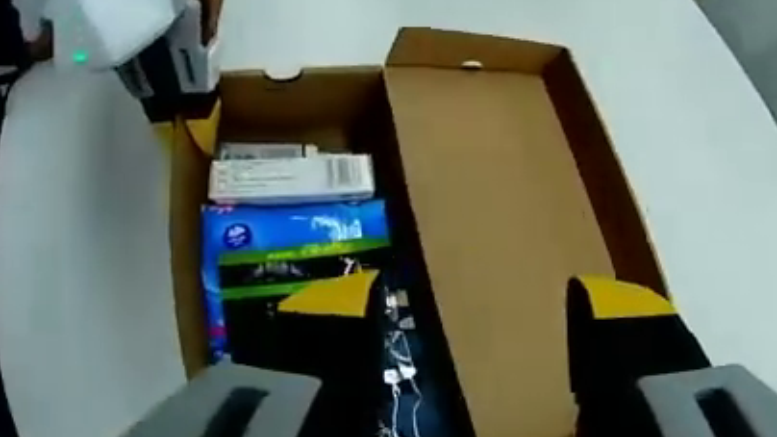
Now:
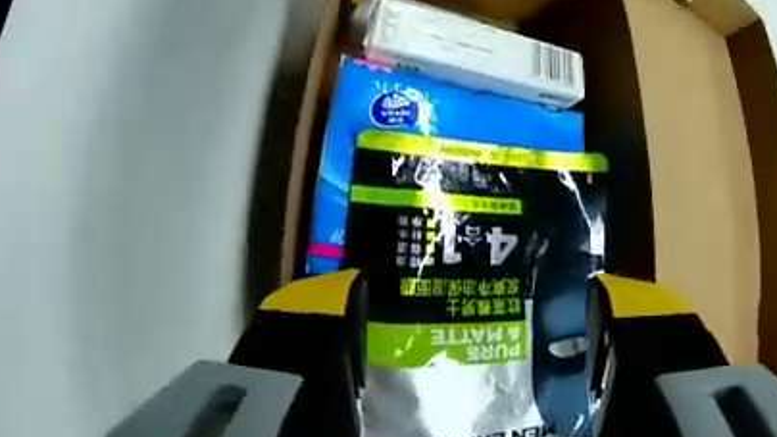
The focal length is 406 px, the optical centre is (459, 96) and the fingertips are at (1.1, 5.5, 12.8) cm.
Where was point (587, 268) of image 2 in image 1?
[395, 317]
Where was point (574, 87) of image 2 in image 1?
[362, 184]
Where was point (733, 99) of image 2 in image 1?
[551, 126]
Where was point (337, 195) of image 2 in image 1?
[215, 297]
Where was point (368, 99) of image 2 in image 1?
[219, 233]
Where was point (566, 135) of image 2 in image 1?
[362, 223]
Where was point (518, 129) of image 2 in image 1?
[325, 228]
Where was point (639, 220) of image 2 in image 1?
[423, 276]
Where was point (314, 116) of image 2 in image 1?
[190, 252]
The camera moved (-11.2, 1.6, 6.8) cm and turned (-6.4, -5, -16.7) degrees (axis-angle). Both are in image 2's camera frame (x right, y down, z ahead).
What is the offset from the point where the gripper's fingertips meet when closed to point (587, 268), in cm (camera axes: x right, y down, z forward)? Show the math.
Match in image 1: (395, 317)
Lens distortion: too large to triangulate
Depth by eye ≈ 17.3 cm
Right of the camera ≈ 6.0 cm
Down from the camera ≈ 8.1 cm
From the fingertips = (right, down, depth) - fingertips = (6.0, 8.1, 17.3) - (1.1, 5.5, 12.8) = (4.9, 2.6, 4.5) cm
Between the fingers? no
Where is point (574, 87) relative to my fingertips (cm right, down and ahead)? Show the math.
Match in image 1: (362, 184)
Lens distortion: small
With the camera's turn undone = (362, 184) rotated by (6.4, 5, 16.7) degrees = (385, 112)
Disparity in x = 385 - 574 = -189 px
Pixels from centre = 385 - 459 = -74 px
Depth = (focal length · move right - pixels from centre · move ahead) / disparity = (406 · (-11.2) - (-74) · 6.8) / (-189) = (-4547.2 - (-503.2)) / (-189) = -4044 / (-189) = 21.4 cm
Right of the camera = (x - centre x) · depth / focal length = (574 - 459) · 21.4 / 406 = 6.1 cm
Down from the camera = (y - centre y) · depth / focal length = (87 - 96) · 21.4 / 406 = -0.5 cm
From the fingertips = (right, down, depth) - fingertips = (6.1, -0.5, 21.4) - (1.1, 5.5, 12.8) = (5.0, -6.0, 8.6) cm
Between the fingers? no
